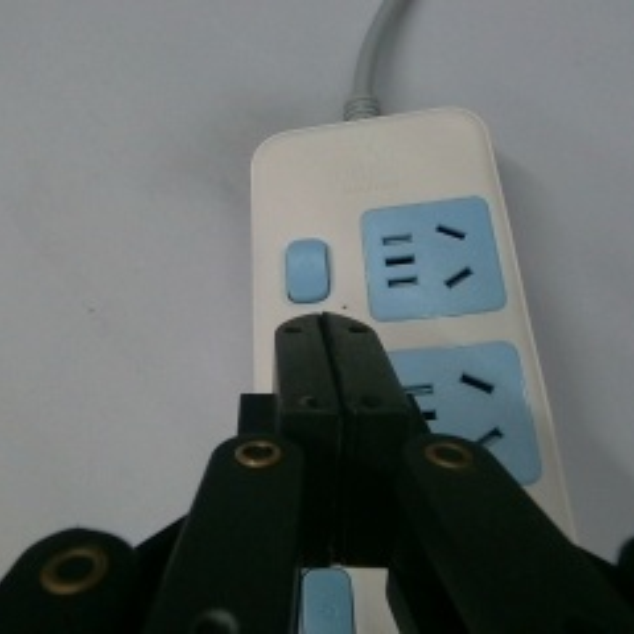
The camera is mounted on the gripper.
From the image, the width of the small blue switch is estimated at 11mm.
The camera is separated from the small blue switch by 157mm.
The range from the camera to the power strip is 164mm.
